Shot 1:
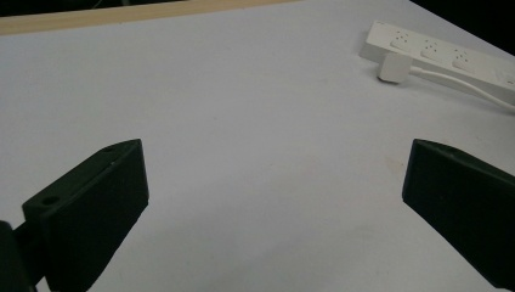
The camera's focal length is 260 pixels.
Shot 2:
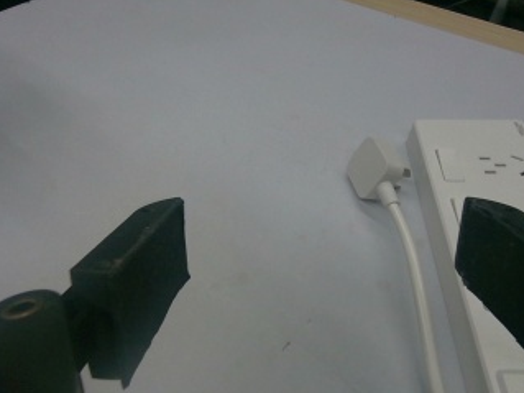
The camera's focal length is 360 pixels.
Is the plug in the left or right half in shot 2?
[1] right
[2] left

1

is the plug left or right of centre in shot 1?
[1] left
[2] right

2

